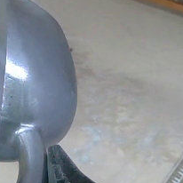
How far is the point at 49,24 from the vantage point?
0.613 feet

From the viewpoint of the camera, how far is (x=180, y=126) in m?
0.524

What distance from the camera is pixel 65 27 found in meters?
0.539

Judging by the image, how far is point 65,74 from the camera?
17.8 cm

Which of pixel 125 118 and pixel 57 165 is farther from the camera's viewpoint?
pixel 125 118

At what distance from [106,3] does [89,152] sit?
22.4cm

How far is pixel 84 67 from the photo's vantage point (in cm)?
53.3

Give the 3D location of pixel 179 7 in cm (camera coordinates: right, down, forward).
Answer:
(11.9, -11.5, 51.8)

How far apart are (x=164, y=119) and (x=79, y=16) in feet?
0.648

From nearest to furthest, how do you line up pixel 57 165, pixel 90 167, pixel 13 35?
pixel 57 165 < pixel 13 35 < pixel 90 167

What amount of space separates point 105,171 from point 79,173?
1.370ft

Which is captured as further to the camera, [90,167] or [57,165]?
[90,167]

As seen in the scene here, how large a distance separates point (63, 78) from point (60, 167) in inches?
2.78

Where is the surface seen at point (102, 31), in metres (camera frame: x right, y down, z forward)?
(0.015, -0.089, 0.540)

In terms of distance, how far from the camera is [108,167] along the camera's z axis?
515 mm

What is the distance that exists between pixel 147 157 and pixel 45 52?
0.377m

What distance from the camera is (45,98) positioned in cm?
16.7

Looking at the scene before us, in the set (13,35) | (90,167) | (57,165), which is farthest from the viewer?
(90,167)

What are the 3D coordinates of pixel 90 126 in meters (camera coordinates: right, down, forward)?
(-0.003, 0.052, 0.522)

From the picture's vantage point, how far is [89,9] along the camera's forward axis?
543 millimetres

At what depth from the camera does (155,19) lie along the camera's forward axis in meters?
0.543

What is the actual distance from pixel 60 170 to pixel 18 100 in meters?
0.060
